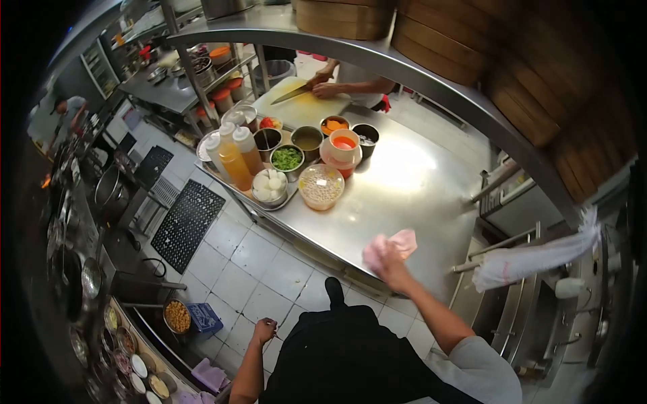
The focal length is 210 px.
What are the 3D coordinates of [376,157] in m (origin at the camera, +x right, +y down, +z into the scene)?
(0.203, -0.231, 0.822)

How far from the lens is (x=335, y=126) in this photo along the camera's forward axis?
75.2 cm

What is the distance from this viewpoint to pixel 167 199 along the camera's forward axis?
4.760ft

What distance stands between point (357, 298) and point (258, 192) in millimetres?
1024

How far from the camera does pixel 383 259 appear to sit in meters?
0.624

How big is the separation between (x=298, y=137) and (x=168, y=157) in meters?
1.715

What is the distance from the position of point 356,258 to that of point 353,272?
1.628 feet

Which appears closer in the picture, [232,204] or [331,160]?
[331,160]

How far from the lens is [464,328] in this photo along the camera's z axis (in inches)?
13.11

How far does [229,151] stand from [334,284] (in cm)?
111.9

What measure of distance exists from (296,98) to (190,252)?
133.4 centimetres

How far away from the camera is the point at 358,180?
0.775 m

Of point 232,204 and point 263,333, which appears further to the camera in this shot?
point 232,204

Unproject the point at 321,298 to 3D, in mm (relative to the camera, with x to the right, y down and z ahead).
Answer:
(-44, 582, 1323)

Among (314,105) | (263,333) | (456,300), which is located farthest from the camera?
(456,300)

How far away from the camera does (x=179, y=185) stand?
1.495m

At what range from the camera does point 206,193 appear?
1530mm

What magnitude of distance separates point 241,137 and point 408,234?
62.4cm

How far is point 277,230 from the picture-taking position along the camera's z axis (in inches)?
58.41

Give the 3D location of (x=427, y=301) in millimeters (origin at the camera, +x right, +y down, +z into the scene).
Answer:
(257, 228, 455)

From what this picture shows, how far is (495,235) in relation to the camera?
4.595 ft

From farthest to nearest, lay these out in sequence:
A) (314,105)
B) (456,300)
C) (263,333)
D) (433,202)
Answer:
(456,300) → (314,105) → (433,202) → (263,333)

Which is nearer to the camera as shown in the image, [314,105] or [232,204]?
[314,105]
